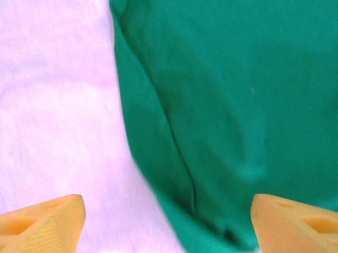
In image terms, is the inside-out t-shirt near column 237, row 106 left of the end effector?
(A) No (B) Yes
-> A
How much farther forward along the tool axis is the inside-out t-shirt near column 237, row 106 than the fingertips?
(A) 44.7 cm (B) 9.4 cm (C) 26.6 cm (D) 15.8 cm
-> B
